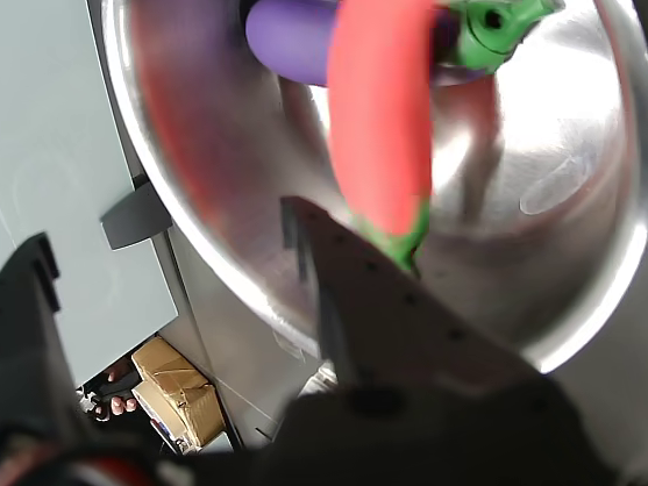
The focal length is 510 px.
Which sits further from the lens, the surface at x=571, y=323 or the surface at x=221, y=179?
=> the surface at x=221, y=179
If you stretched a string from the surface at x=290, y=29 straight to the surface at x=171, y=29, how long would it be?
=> 2.3 inches
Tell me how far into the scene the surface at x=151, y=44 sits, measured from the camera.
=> 8.1 inches
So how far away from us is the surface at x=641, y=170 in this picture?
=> 3.2 inches
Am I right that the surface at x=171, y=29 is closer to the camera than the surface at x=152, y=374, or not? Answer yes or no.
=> yes
